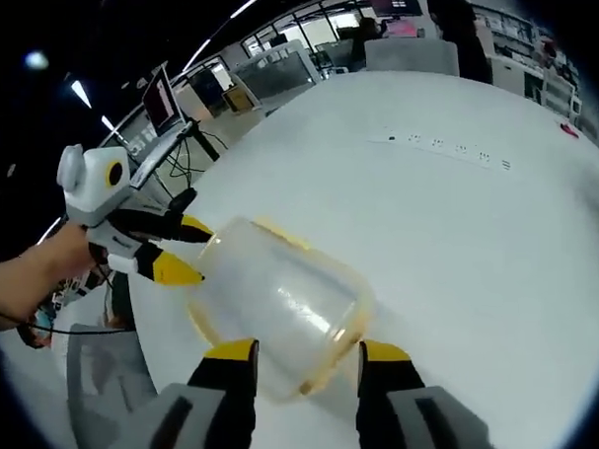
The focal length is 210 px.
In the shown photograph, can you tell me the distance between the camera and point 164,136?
2.120 feet

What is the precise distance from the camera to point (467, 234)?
0.175 m

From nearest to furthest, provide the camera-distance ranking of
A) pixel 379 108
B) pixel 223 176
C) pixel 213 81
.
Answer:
pixel 379 108
pixel 223 176
pixel 213 81

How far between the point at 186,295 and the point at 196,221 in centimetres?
15.4

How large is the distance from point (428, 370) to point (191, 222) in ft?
0.941

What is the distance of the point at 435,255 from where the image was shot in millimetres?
181

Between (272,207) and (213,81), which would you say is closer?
(272,207)

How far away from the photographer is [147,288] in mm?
364

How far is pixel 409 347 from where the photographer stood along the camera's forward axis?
141 millimetres

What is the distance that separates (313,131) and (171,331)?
1.622 ft

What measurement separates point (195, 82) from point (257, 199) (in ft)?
17.359

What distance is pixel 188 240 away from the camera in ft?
0.736

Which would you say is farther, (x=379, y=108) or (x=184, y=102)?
(x=184, y=102)

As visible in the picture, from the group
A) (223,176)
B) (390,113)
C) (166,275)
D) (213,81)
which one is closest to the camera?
(166,275)

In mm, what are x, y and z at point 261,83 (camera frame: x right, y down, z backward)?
(-220, -809, -972)

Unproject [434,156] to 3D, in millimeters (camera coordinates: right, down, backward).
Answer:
(207, -110, -261)

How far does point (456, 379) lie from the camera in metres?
0.101

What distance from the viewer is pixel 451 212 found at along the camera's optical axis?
199 millimetres

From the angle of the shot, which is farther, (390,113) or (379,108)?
(379,108)

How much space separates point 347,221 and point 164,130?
781mm

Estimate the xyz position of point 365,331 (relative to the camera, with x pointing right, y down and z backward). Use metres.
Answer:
(0.062, 0.098, -0.168)

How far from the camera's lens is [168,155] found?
517mm

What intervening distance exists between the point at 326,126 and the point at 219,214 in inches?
11.99
